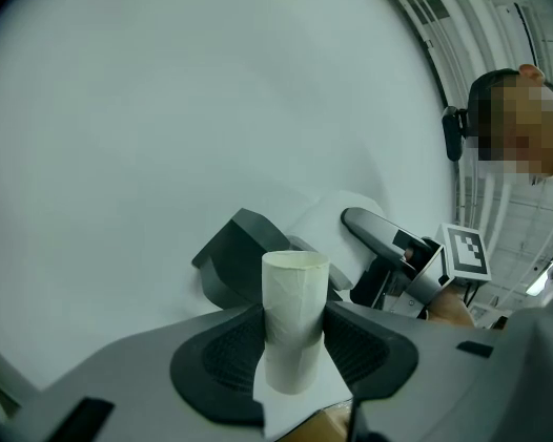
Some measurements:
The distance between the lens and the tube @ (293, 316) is 7.9 centimeters.
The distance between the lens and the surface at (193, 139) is 16.9 centimeters.
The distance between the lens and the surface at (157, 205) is 16.4 centimeters.
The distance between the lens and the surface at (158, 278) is 17.2 centimeters.
